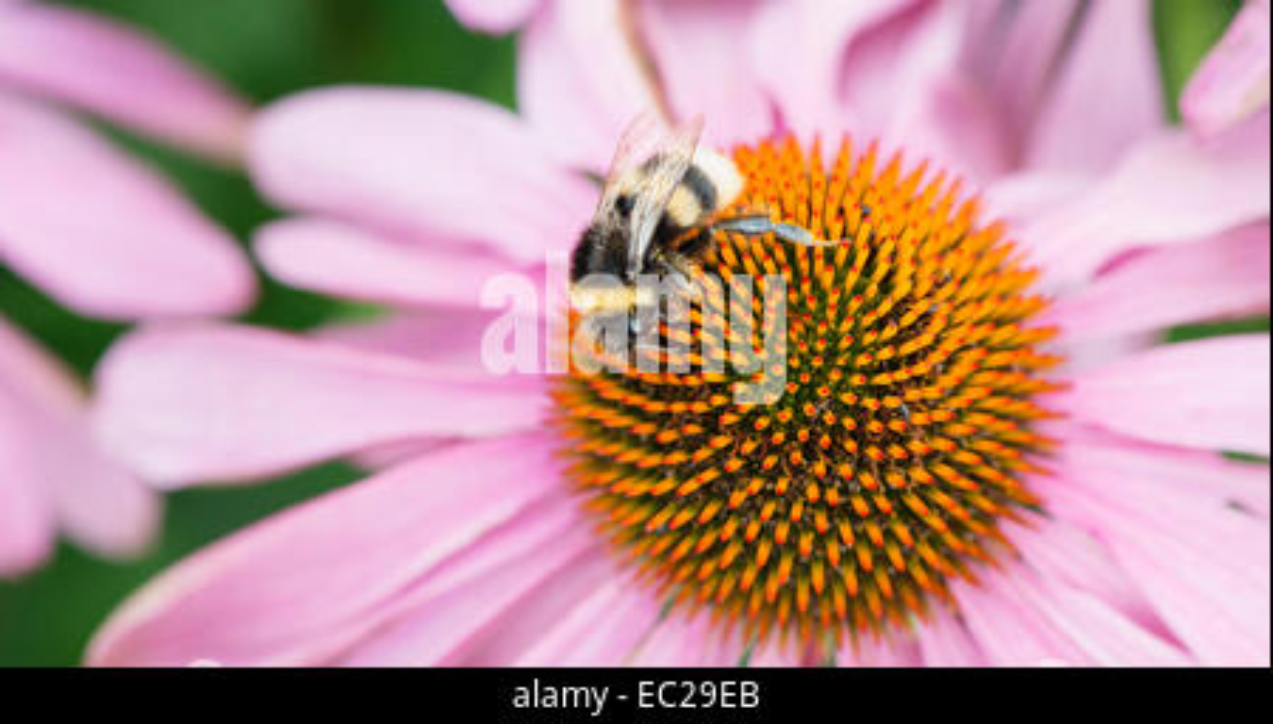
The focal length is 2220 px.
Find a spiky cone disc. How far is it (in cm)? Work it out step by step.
Location: (844, 411)
Edges: (674, 598), (974, 202)
Apparent span = √((974 - 674)² + (598 - 202)²) = 497 px
Physical span ≈ 3.3 cm
Depth = focal length × physical span / apparent span = 2220 × 3.3 / 497 = 14.7 cm
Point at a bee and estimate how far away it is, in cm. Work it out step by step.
Location: (660, 216)
Edges: (572, 292), (728, 159)
Apparent span = √((728 - 572)² + (292 - 159)²) = 205 px
Physical span ≈ 1.3 cm
Depth = focal length × physical span / apparent span = 2220 × 1.3 / 205 = 14.1 cm
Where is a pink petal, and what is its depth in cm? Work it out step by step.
Location: (332, 569)
Edges: (89, 660), (553, 462)
Apparent span = √((553 - 89)² + (660 - 462)²) = 504 px
Physical span ≈ 3.6 cm
Depth = focal length × physical span / apparent span = 2220 × 3.6 / 504 = 15.9 cm
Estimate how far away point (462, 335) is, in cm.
16.6
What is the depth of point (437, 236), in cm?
16.2
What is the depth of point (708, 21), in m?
0.165
